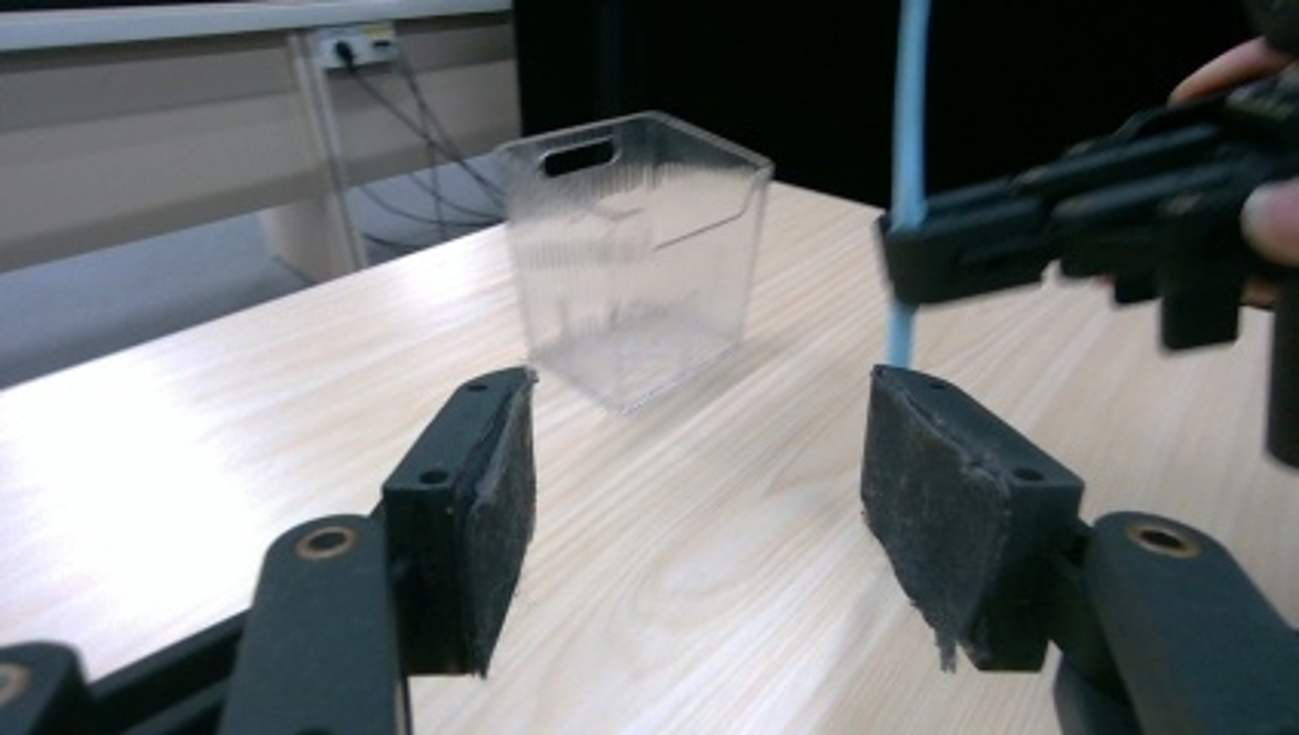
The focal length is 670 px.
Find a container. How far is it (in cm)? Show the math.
Pixel: (632, 191)
Endpoints: (627, 119), (667, 388)
Span in pixels = √((667 - 627)² + (388 - 119)²) = 272 px
Actual span ≈ 14.9 cm
Depth = focal length · actual span / span in pixels = 670 · 14.9 / 272 = 36.7 cm
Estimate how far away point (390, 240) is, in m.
1.969
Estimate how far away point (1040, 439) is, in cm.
32.1
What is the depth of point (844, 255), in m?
0.495
